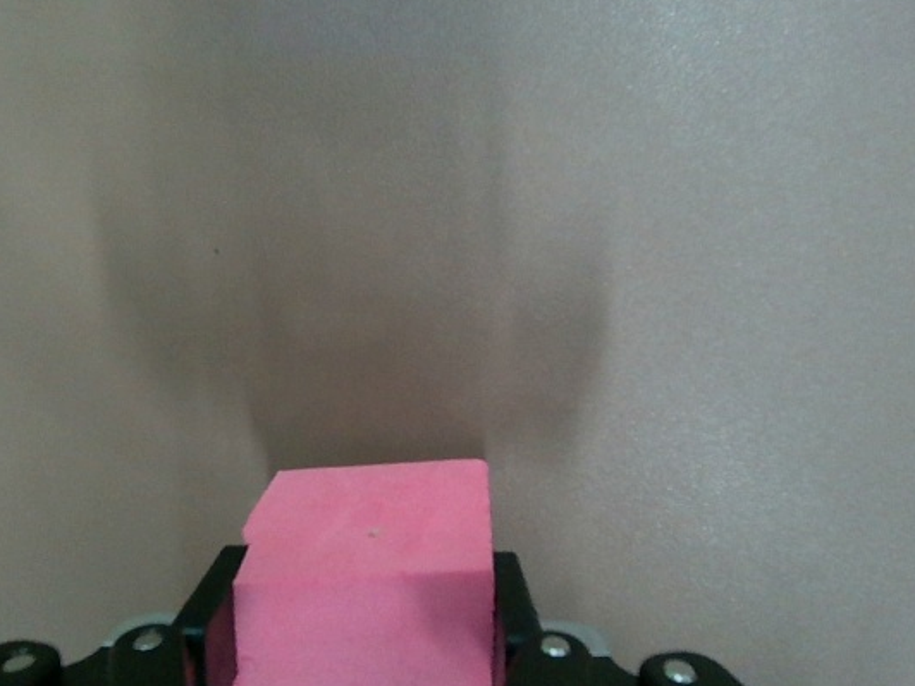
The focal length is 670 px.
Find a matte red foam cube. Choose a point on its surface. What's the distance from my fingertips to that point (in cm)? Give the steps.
Where the fingertips would meet: pixel (369, 604), depth ≈ 16.4 cm
Matte red foam cube: pixel (363, 612), depth ≈ 13.4 cm
Forward = object depth − fingertip depth = 13.4 − 16.4 = -3.0 cm
Right of the fingertips ≈ 0.1 cm
Down from the fingertips ≈ -1.0 cm
Straight-line distance = √(forward² + right² + down²) = √((-3.0)² + 0.1² + (-1.0)²) = 3.2 cm
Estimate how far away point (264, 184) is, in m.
0.193
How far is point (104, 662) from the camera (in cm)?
11.3
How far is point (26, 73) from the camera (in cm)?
20.2
